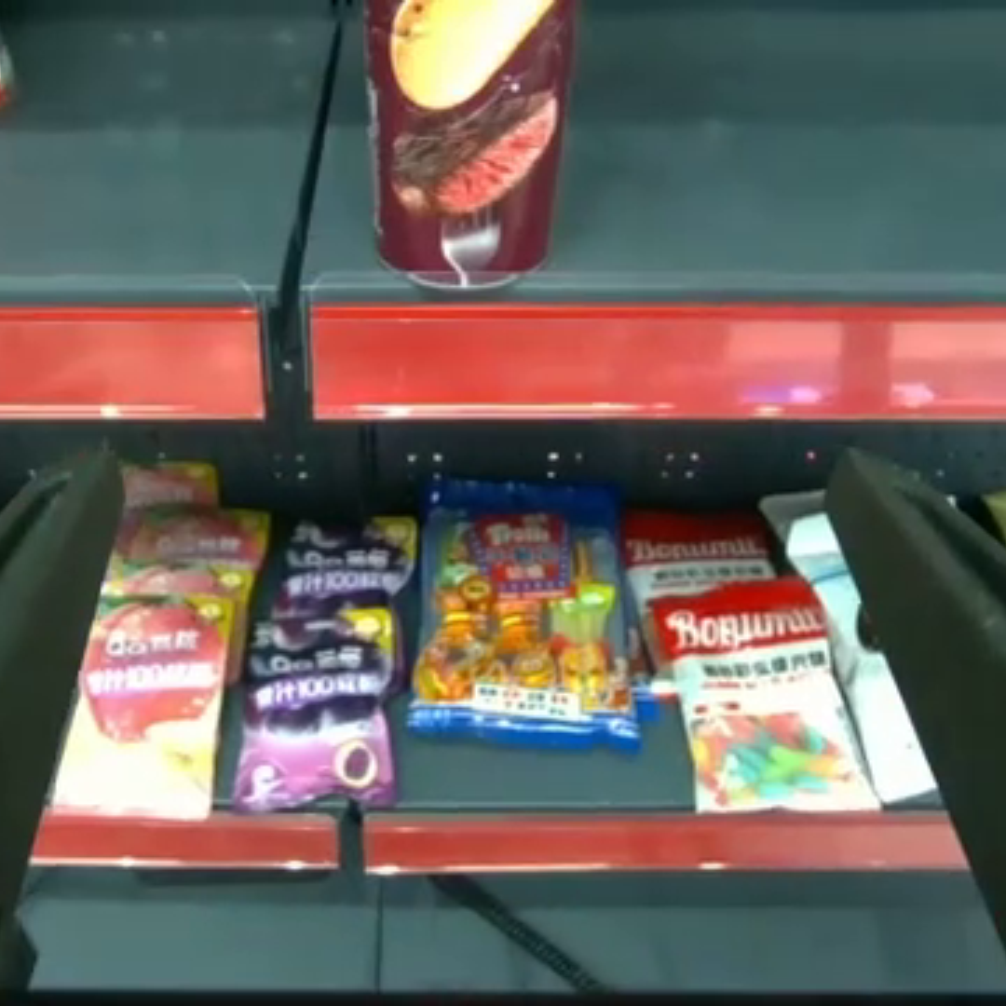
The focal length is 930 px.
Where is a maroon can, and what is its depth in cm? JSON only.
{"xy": [465, 57], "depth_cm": 26.7}
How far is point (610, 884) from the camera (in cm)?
96.9
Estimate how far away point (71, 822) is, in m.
0.627
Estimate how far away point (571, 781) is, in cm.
63.2
